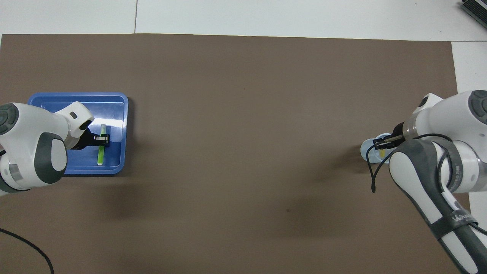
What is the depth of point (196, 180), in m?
0.857
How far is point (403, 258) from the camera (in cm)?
82.8
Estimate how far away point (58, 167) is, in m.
0.568
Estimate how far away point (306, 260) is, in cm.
82.5
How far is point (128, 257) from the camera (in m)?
0.817
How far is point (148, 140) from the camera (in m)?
0.878
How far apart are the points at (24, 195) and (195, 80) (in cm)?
67.4
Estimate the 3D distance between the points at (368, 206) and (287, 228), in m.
0.278
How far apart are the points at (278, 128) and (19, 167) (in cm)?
68.2
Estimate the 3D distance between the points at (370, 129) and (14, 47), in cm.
128.3
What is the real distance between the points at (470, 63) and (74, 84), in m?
1.392
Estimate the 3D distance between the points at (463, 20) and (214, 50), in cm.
91.0
